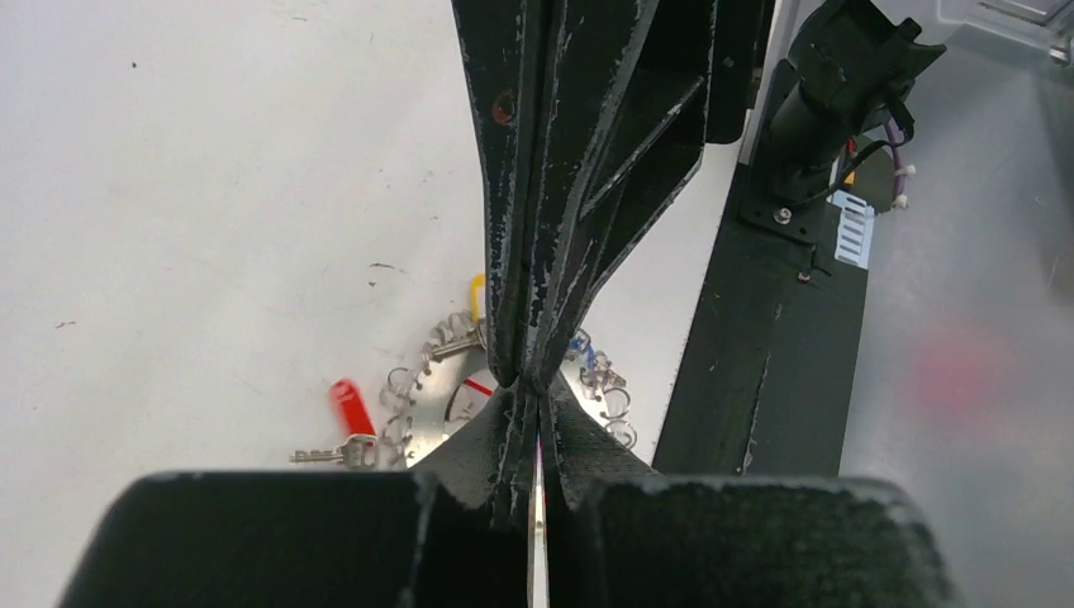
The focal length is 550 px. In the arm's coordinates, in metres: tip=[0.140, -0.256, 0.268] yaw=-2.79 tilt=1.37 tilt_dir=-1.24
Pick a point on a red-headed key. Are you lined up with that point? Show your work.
Red-headed key: at (345, 395)
Where the gripper would land if lowered vertically: (539, 377)
Gap right in the image ≈ -0.110 m
Gap up in the image ≈ 0.070 m (as if seen from straight overhead; perspective puts the point's pixel below the landing spot)
Image right, in the arm's axes = (cos(yaw), sin(yaw)) = (cos(-2.79), sin(-2.79)) = (-0.939, -0.344)
Image up, in the arm's axes = (-sin(yaw), cos(yaw)) = (0.344, -0.939)
Move = gap right · image right + gap up · image up = -0.110 · (-0.939, -0.344) + 0.070 · (0.344, -0.939) = (0.127, -0.028) m
Goal = tip + move = (0.140, -0.256) + (0.127, -0.028) = (0.267, -0.284) m
Length of the move = √(0.127² + (-0.028)²) = 0.130 m
Lined up (within 0.02 m)? 0.130 ≥ 0.02, so no
